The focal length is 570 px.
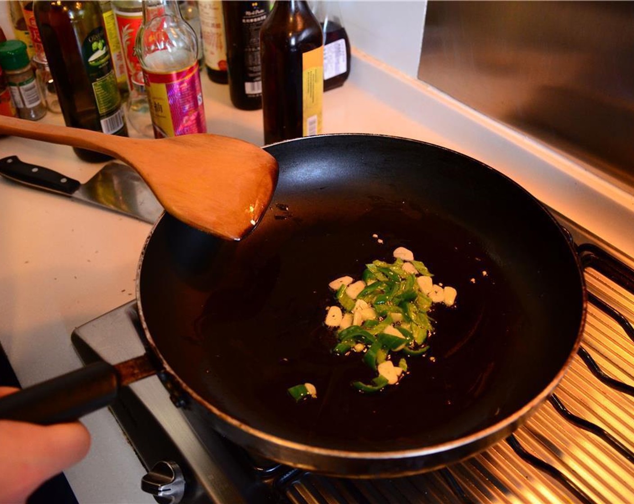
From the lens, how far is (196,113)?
90cm

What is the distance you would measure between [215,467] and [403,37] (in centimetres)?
79

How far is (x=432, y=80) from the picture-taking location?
1009 mm

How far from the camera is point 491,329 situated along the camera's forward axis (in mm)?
652

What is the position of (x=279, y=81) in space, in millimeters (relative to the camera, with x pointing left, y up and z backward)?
(55, 251, -847)

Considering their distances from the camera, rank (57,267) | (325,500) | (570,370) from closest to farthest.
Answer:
(325,500) → (570,370) → (57,267)

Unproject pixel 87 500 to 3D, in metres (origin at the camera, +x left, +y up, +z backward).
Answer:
(0.24, -0.26, -0.60)

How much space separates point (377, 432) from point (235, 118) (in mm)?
698

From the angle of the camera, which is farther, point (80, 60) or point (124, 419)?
point (80, 60)

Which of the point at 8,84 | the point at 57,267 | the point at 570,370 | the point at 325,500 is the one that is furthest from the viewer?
the point at 8,84

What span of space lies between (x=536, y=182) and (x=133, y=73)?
0.71 meters

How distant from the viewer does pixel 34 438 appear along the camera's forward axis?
40cm

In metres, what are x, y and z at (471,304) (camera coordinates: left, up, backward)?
(-0.18, -0.06, -0.68)

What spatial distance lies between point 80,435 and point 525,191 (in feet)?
1.85

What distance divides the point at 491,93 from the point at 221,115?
0.48 meters

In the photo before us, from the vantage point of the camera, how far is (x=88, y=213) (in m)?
0.88

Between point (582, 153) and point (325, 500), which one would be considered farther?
point (582, 153)

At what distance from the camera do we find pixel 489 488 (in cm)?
54

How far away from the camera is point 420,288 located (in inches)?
27.3

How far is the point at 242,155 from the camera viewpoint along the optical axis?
0.70 meters

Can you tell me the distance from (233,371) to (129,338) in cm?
13

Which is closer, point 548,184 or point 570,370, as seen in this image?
point 570,370

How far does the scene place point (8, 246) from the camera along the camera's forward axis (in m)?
0.84
